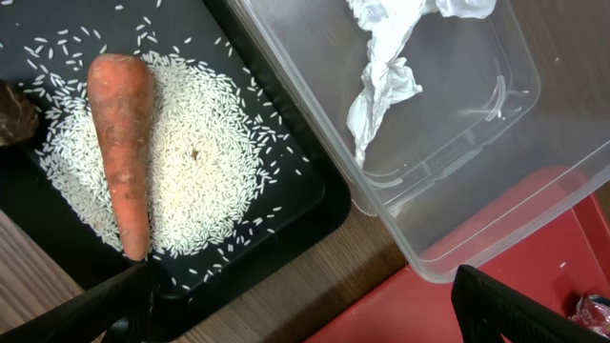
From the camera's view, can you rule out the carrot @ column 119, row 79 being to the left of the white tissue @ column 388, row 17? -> No
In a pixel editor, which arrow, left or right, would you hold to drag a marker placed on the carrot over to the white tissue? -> Right
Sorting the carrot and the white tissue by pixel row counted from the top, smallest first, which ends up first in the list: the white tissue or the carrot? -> The white tissue
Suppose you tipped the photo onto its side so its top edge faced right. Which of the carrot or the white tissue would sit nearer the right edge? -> The white tissue
